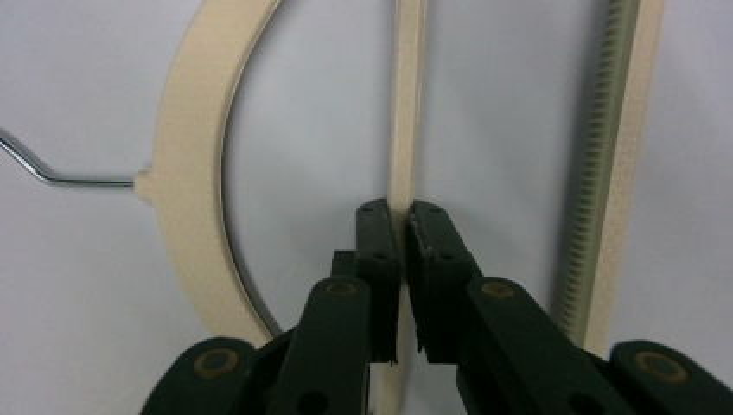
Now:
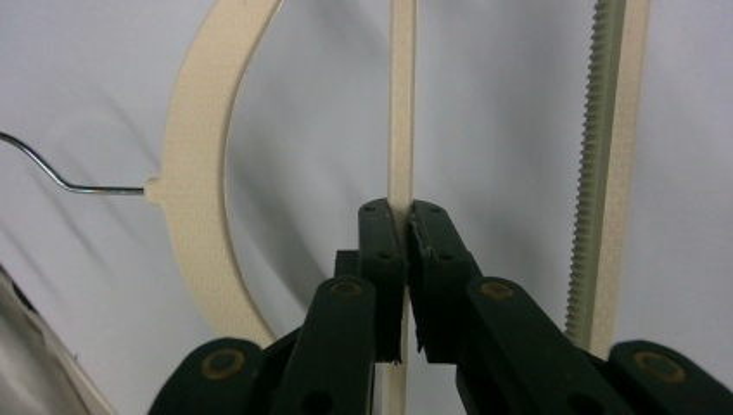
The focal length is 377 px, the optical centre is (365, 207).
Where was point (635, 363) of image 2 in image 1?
on the gripper
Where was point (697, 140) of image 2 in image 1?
out of view
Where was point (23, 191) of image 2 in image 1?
out of view
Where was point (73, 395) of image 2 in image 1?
out of view
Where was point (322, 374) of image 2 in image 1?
on the gripper
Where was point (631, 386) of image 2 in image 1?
on the gripper
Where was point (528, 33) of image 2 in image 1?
[576, 54]
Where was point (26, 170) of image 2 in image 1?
out of view
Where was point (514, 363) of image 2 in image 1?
on the gripper
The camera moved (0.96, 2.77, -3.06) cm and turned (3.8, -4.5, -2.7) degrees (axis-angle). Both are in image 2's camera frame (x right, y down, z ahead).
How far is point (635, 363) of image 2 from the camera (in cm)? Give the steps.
In image 1: it moves with the camera, so can't triangulate
Depth by eye: about 5.3 cm
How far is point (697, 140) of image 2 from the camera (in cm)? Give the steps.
In image 1: out of view, so can't triangulate
Depth by eye: about 12.3 cm
